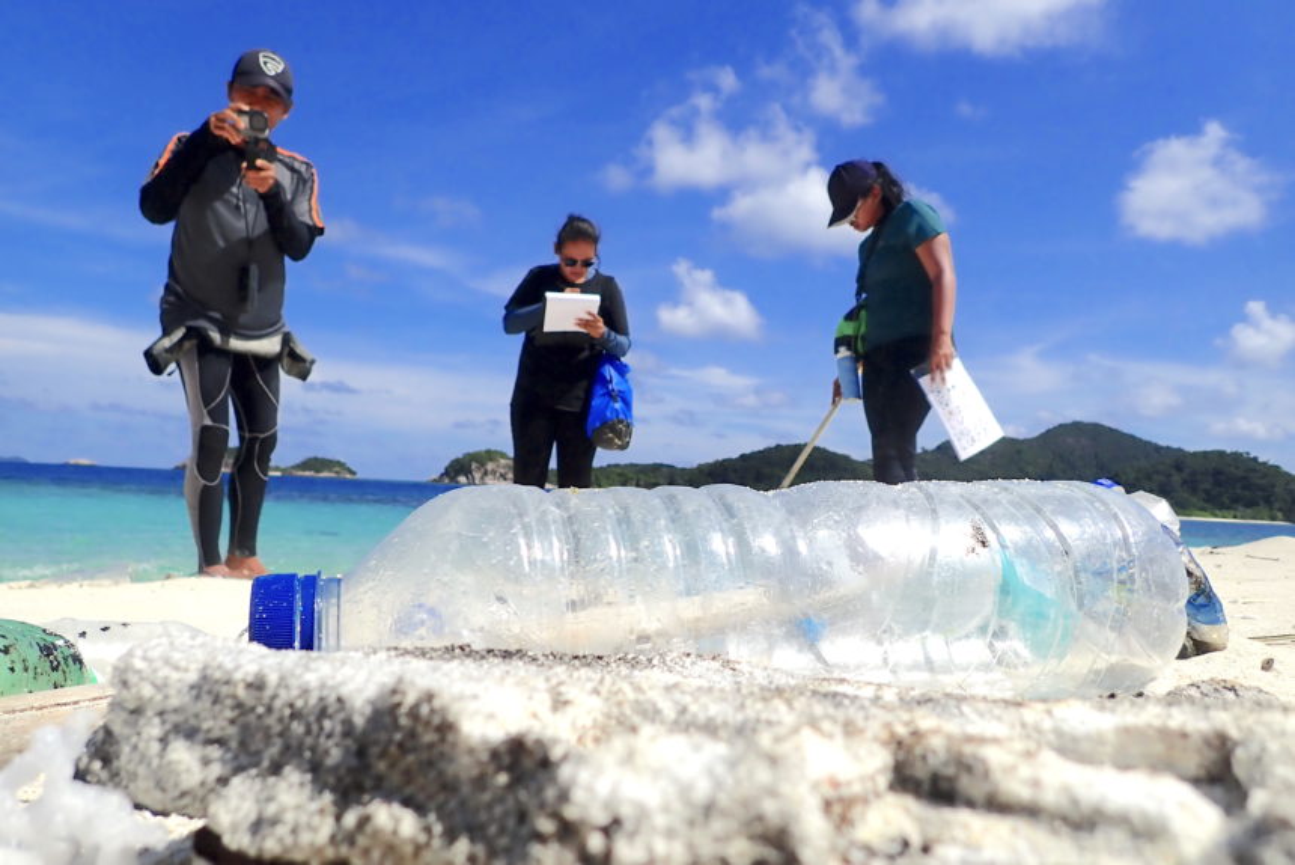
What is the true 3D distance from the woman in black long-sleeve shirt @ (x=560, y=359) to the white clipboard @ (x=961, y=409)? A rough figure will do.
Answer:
1.3 m.
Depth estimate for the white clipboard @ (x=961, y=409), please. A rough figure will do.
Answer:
3.3 m.
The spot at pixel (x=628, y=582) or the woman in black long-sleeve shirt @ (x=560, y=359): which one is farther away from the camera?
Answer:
The woman in black long-sleeve shirt @ (x=560, y=359).
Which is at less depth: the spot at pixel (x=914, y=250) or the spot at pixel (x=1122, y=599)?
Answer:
The spot at pixel (x=1122, y=599).
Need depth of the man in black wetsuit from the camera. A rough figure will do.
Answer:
3.7 m.
